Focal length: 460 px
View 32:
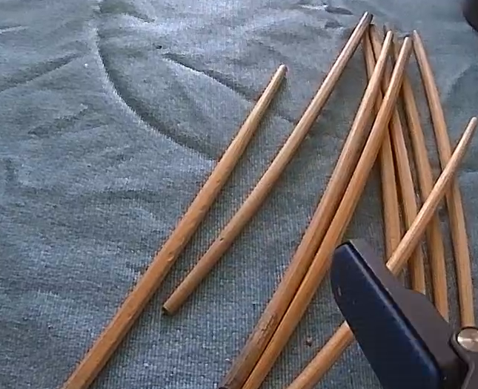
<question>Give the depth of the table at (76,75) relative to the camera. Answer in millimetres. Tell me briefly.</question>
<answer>Its depth is about 249 mm.</answer>
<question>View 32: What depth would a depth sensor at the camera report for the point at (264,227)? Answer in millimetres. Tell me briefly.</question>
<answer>I'd say 200 mm.</answer>
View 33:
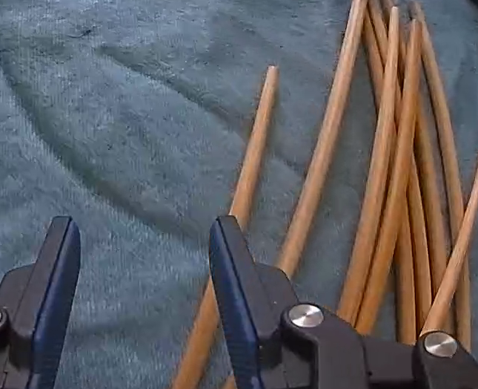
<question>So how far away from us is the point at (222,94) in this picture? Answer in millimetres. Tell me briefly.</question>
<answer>The depth is 175 mm.</answer>
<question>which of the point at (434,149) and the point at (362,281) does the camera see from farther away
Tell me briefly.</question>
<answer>The point at (434,149).</answer>
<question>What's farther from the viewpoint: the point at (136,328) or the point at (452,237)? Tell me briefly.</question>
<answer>It would be the point at (452,237).</answer>
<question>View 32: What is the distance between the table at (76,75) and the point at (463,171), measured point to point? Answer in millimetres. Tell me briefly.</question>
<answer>227 mm or so.</answer>
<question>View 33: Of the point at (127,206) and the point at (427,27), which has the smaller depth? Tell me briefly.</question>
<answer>That would be the point at (127,206).</answer>
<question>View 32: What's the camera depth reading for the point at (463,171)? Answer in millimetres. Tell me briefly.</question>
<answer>That's 226 mm.</answer>
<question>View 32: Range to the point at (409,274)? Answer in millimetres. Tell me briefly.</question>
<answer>Estimated at 189 mm.</answer>
